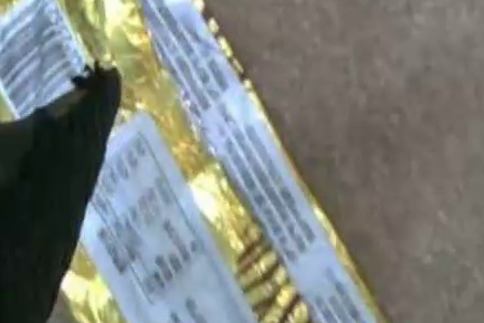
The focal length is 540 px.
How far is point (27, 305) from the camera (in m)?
0.087
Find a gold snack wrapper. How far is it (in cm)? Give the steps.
Position in the image: (224, 107)
Edge pixels: (230, 179), (283, 149)
Size in pixels = sqrt((283 - 230)^2 + (179 - 149)^2) = 61 px
Actual size ≈ 1.8 cm
Distance = focal length * actual size / size in pixels = 540 * 1.8 / 61 = 15.9 cm
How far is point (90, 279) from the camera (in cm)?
16.3
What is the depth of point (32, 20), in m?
0.167
